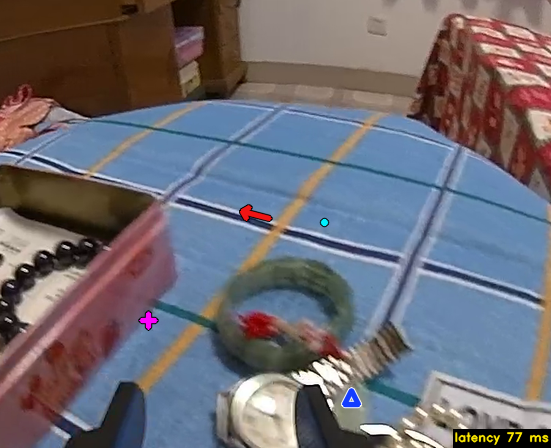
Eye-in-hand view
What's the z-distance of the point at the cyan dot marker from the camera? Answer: roughly 26.4 cm
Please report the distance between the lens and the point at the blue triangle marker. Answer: roughly 16.0 cm
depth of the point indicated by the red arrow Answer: roughly 27.4 cm
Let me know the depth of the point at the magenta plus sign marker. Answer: roughly 21.2 cm
